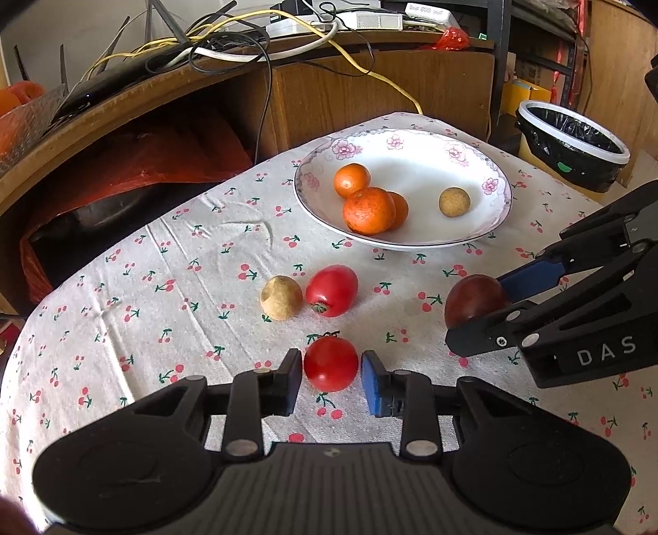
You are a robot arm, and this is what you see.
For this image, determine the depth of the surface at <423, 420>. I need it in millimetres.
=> 73 millimetres.
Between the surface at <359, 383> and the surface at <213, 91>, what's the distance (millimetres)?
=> 531 millimetres.
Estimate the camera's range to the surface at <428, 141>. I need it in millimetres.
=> 285 millimetres.
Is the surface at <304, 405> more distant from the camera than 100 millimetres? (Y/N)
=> Y.
